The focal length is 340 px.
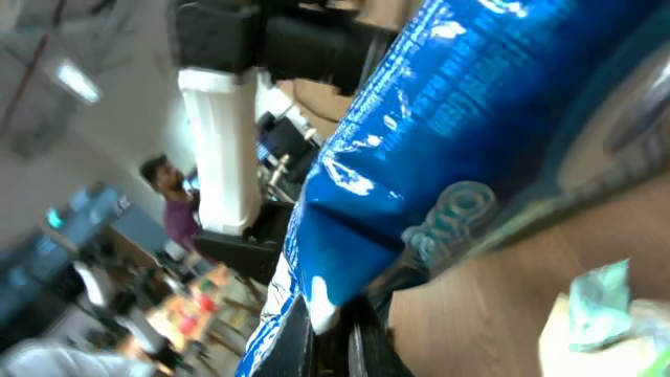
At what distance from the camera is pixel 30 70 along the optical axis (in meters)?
3.754

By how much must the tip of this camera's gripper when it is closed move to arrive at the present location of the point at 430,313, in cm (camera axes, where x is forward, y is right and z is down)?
(57.0, 19.4, 21.3)

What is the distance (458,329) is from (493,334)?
0.219 ft

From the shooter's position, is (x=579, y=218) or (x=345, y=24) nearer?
(x=345, y=24)

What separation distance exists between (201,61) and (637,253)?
60.7 cm

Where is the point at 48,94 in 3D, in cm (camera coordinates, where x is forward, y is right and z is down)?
(388.6, -327.6, -106.8)

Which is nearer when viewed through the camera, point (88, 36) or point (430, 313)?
point (430, 313)

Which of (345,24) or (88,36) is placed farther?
(88,36)

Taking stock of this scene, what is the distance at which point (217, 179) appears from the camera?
348 millimetres

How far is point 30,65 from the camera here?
3.689 meters

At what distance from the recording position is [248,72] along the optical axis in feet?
0.930

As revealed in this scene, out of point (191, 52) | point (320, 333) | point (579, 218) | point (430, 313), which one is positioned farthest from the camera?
point (430, 313)

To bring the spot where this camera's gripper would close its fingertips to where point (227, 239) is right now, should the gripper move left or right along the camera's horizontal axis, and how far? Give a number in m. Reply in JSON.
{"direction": "left", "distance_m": 0.117}

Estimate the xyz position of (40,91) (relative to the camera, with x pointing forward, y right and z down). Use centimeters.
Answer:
(384.4, -333.6, -109.2)

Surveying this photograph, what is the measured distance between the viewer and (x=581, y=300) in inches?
16.42

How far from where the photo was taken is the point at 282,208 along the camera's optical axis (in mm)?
436

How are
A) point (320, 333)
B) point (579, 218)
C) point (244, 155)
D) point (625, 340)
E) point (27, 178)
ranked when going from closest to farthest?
point (320, 333) → point (244, 155) → point (625, 340) → point (579, 218) → point (27, 178)

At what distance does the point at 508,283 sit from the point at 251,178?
48.8 cm

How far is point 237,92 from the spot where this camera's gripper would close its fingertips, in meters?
0.241

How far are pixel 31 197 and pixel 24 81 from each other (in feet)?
4.247

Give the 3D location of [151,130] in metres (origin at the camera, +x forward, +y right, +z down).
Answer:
(4.155, -2.225, -0.699)

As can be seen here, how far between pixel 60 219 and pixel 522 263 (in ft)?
14.696

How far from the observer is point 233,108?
0.300 meters

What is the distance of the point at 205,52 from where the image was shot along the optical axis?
26.8 centimetres

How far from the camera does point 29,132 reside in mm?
3840

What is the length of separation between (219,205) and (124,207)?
164.02 inches

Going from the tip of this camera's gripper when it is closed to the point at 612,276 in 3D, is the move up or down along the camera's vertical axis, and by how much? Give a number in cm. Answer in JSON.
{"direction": "down", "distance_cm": 7.9}
